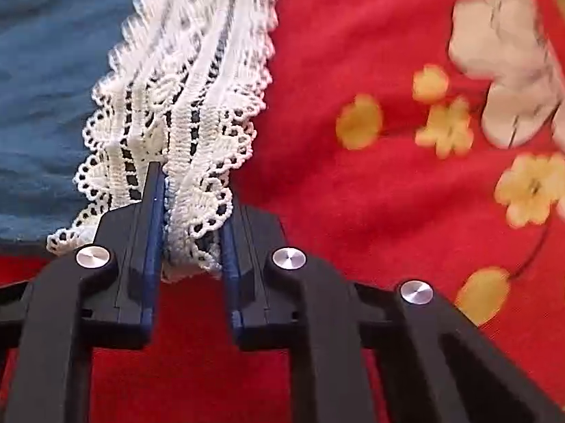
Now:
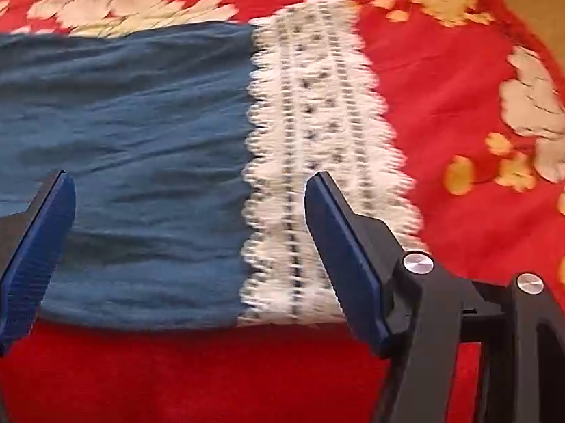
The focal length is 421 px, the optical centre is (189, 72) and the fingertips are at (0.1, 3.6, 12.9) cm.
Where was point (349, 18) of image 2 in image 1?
out of view
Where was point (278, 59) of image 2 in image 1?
out of view
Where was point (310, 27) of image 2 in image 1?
out of view
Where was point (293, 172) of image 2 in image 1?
[134, 86]
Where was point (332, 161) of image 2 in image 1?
[177, 74]
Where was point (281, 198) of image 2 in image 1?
[119, 117]
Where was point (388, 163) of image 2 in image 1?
[247, 84]
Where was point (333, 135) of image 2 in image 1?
[192, 47]
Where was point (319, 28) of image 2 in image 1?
out of view
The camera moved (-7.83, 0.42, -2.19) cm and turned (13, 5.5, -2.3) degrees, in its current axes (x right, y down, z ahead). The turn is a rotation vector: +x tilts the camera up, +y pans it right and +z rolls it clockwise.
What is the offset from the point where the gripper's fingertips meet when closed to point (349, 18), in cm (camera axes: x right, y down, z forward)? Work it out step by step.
In image 1: out of view, so can't triangulate
Estimated depth: about 24.6 cm
Right of the camera: about 9.9 cm
Down from the camera: about -3.3 cm
From the fingertips = (right, down, depth) - fingertips = (9.9, -3.3, 24.6) - (0.1, 3.6, 12.9) = (9.8, -6.9, 11.7) cm
Would the fingertips close on that exact spot? no
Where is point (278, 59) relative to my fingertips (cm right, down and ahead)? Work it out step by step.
In image 1: out of view, so can't triangulate
Estimated depth: about 24.9 cm
Right of the camera = (x - centre x) * depth / focal length = (278 - 189) * 24.9 / 421 = 5.3 cm
Down from the camera = (y - centre y) * depth / focal length = (59 - 72) * 24.9 / 421 = -0.8 cm
From the fingertips = (right, down, depth) - fingertips = (5.3, -0.8, 24.9) - (0.1, 3.6, 12.9) = (5.2, -4.4, 12.0) cm
Would the fingertips close on that exact spot? no
